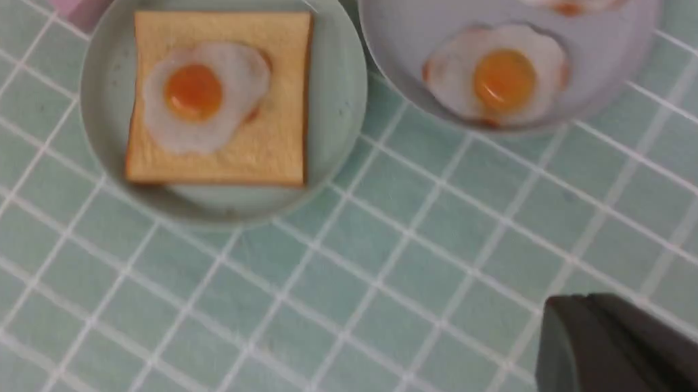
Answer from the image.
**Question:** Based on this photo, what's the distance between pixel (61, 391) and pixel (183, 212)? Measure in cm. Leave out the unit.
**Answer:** 14.1

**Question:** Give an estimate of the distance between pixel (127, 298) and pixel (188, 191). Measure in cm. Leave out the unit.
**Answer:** 8.1

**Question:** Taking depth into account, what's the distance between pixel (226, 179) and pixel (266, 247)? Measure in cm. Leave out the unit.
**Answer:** 5.3

